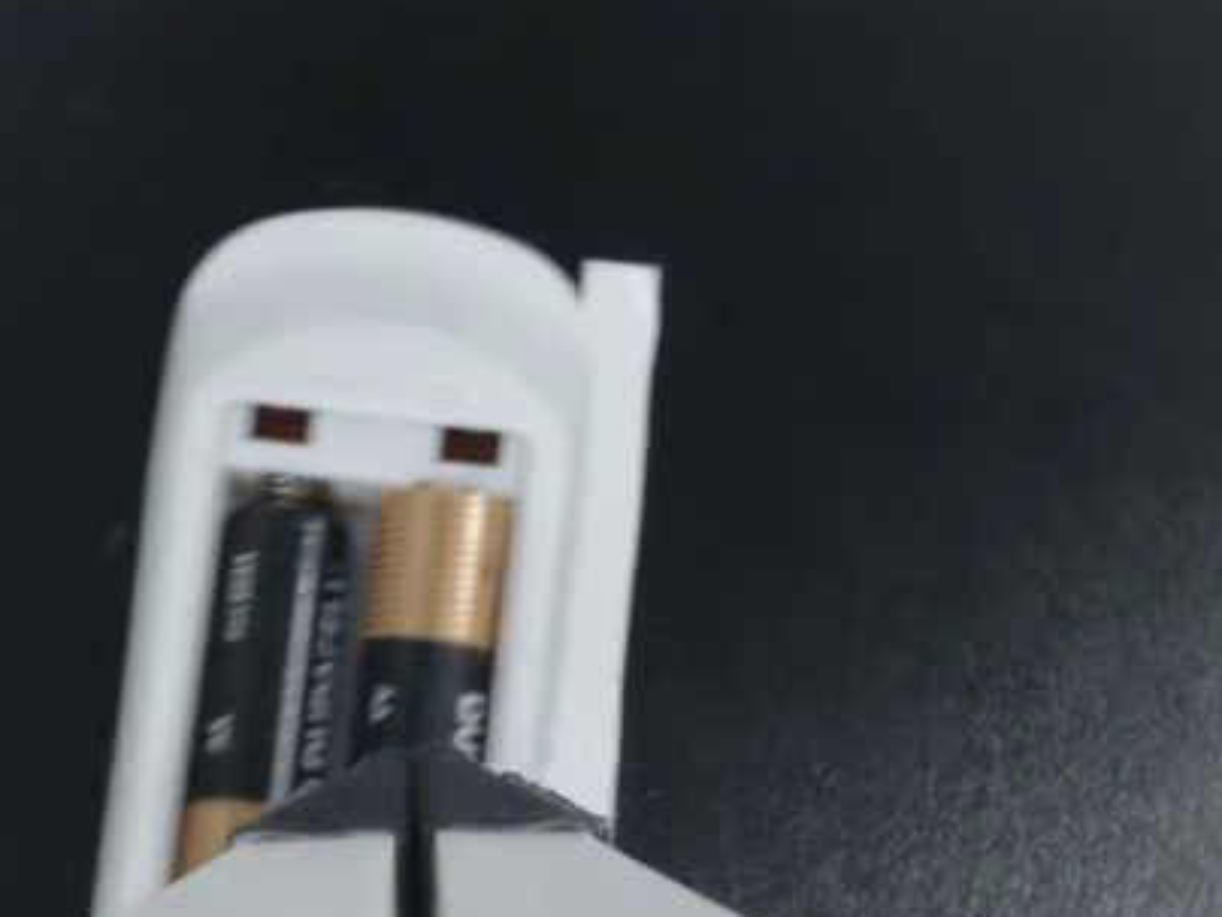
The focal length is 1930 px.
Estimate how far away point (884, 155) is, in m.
0.236
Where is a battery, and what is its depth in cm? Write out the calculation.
Pixel: (437, 540)
Edge pixels: (363, 614), (496, 629)
Span in pixels = √((496 - 363)² + (629 - 614)²) = 134 px
Real span ≈ 1.3 cm
Distance = focal length × real span / span in pixels = 1930 × 1.3 / 134 = 18.7 cm
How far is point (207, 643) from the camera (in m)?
0.194
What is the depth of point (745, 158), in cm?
23.5
